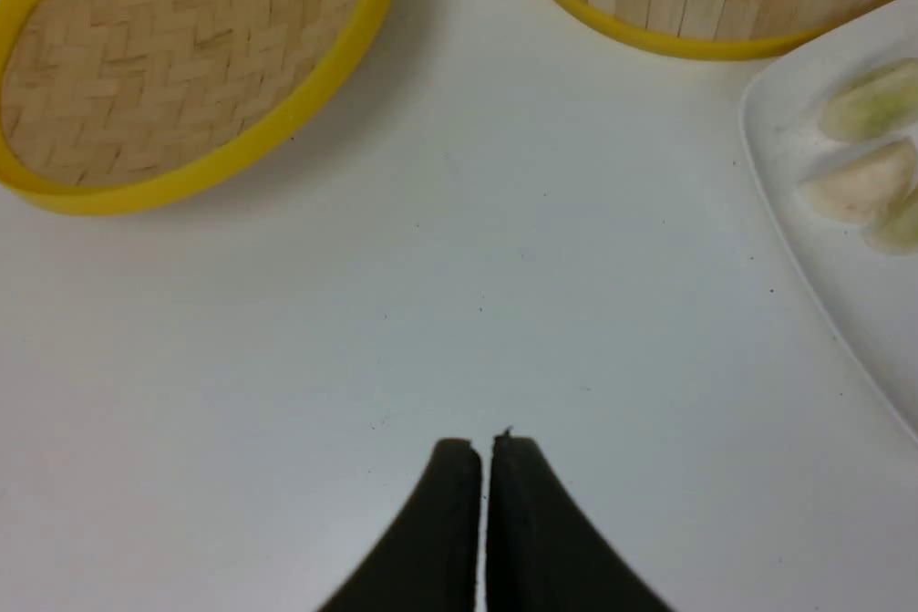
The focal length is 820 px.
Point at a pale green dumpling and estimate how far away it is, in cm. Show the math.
Pixel: (890, 98)
Opposite edges: (873, 70), (896, 130)
Size in the image = √((896 − 873)² + (130 − 70)²) = 64 px
Physical size ≈ 3.1 cm
Depth = focal length × physical size / size in the image = 820 × 3.1 / 64 = 39.7 cm
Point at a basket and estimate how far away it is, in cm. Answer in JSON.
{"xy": [707, 6], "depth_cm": 39.9}
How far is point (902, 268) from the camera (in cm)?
39.2
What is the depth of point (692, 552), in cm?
37.4
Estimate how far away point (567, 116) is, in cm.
44.2
